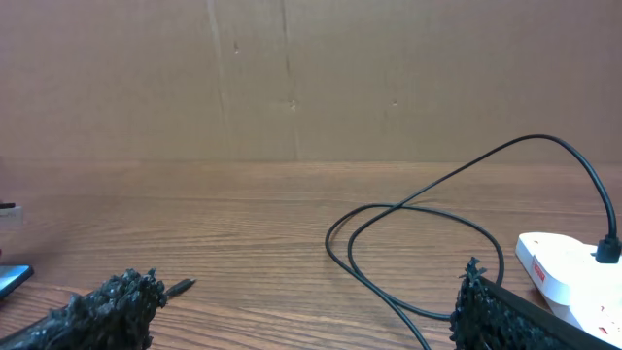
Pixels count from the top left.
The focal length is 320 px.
If this photo were printed on thin paper and viewed from the back against a light, which side would the plug located at (604,252) be on, left or right?
left

If the plug located at (604,252) were pushed a little toward the right edge of the frame, would it get farther from the centre?
yes

